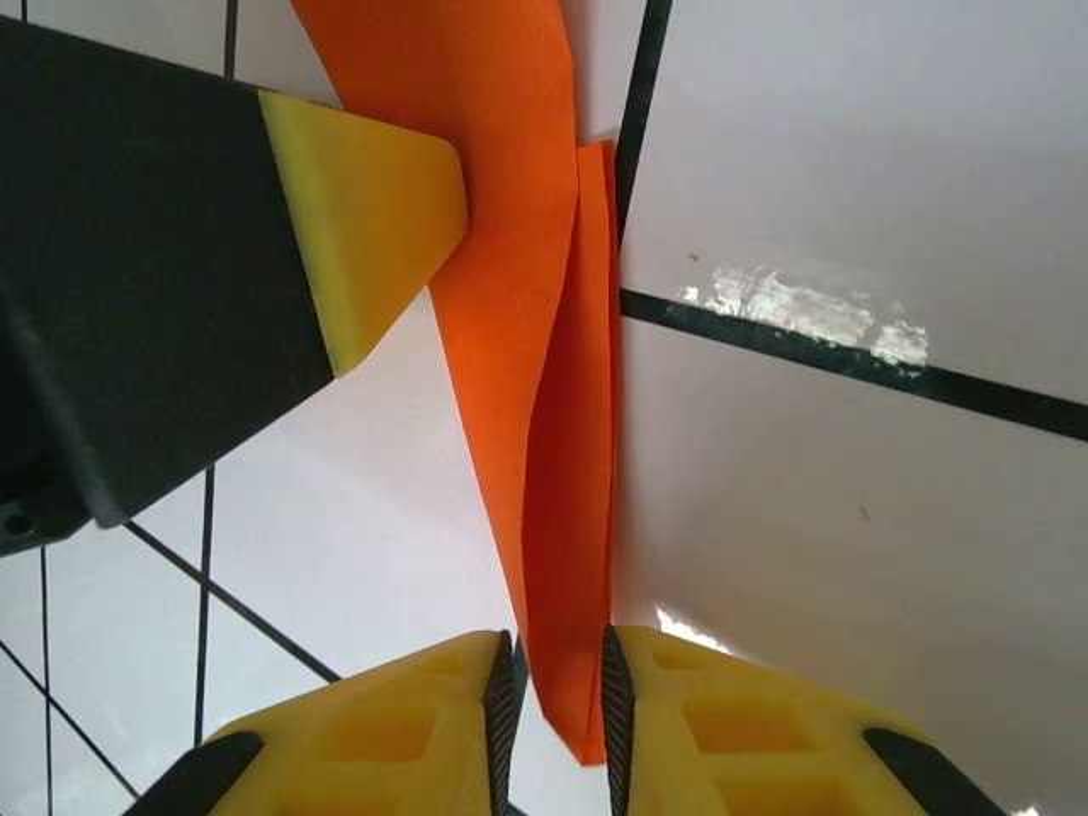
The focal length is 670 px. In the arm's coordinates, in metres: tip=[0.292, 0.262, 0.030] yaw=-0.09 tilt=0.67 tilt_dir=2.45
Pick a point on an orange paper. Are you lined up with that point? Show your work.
Orange paper: pixel (470, 72)
Where the gripper would land, going straight down: (611, 623)
Error right in the image ~ -0.023 m
Error up in the image ~ 0.087 m
Image right, in the arm's axes = (cos(yaw), sin(yaw)) = (cos(-0.09), sin(-0.09)) = (0.996, -0.090)
Image up, in the arm's axes = (-sin(yaw), cos(yaw)) = (0.090, 0.996)
Move = error right * image right + error up * image up = -0.023 * (0.996, -0.090) + 0.087 * (0.090, 0.996) = (-0.015, 0.089) m
Target = tip + move = (0.292, 0.262) + (-0.015, 0.089) = (0.277, 0.351) m
Length of the move = sqrt((-0.015)**2 + 0.089**2) = 0.090 m
Lined up (within 0.02 m)? 0.090 >= 0.02, so no
